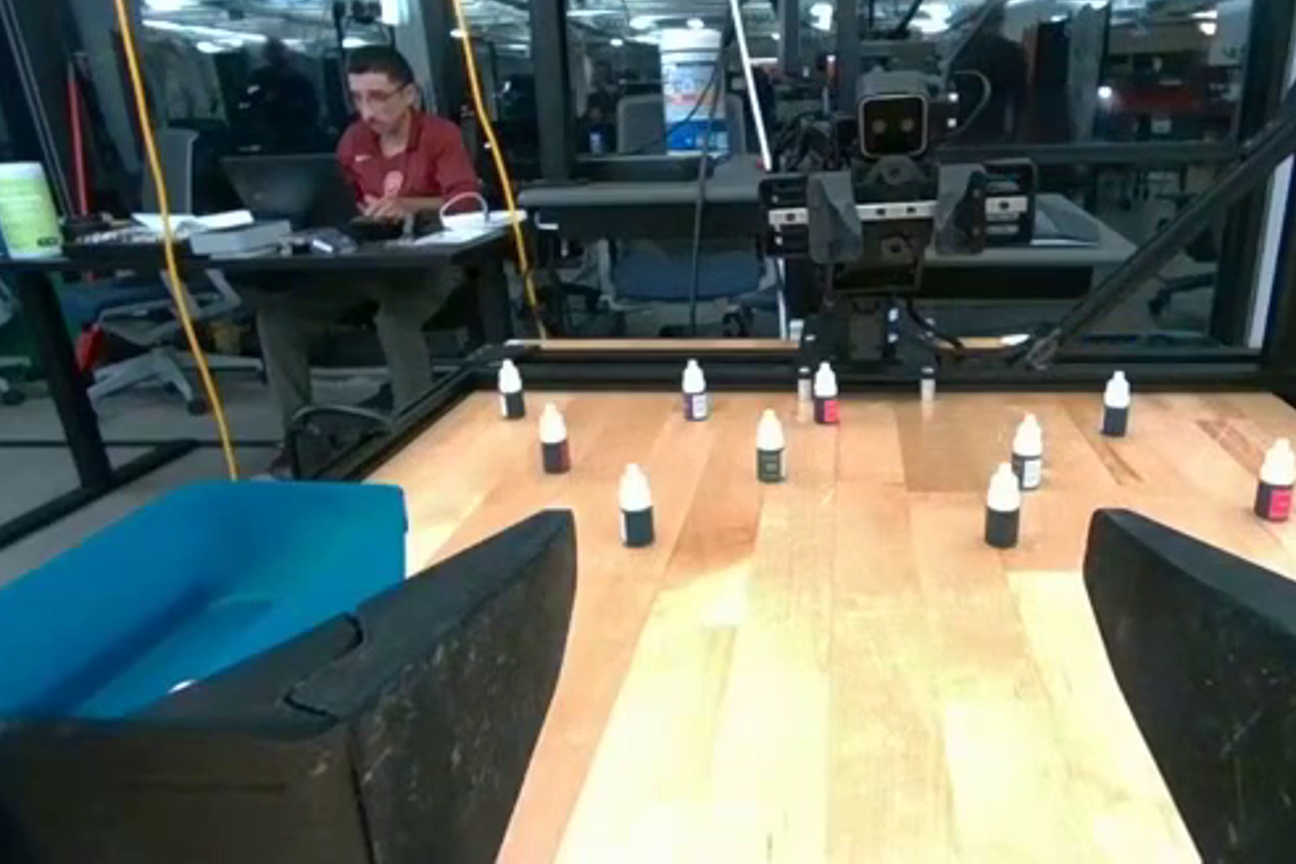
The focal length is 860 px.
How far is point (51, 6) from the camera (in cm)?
308.1
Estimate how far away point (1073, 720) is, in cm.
35.5
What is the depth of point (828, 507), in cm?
54.5
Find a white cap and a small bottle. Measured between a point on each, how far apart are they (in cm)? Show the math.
White cap: pixel (636, 486), depth ≈ 50.4 cm
Small bottle: pixel (1273, 499), depth ≈ 51.1 cm
Gap in the image plane ≈ 38.3 cm
Depth gap = 51.1 - 50.4 = 0.7 cm
Distance = sqrt(gap in the image plane^2 + depth gap^2) = sqrt(38.3^2 + 0.7^2) = 38.3 cm
